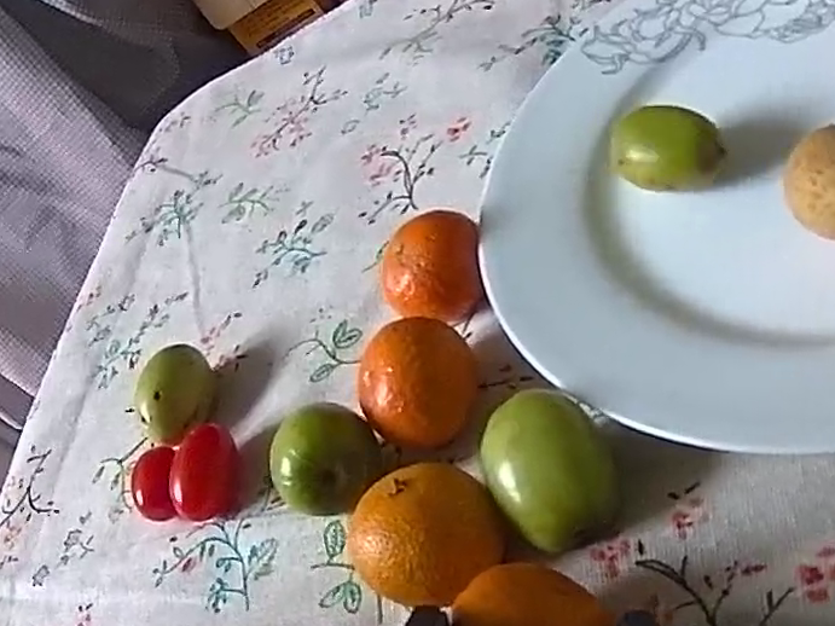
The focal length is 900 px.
> To place the green fruit seen at column 549, row 470 at the white plate seen at column 696, row 318, which direction across the image would it travel, left or right?
right
> Would you say the green fruit seen at column 549, row 470 is wider than 1 cm? Yes or no?
yes
> Which vertical direction in the image is the green fruit seen at column 549, row 470 from the white plate seen at column 696, row 318? Answer up or down.
down
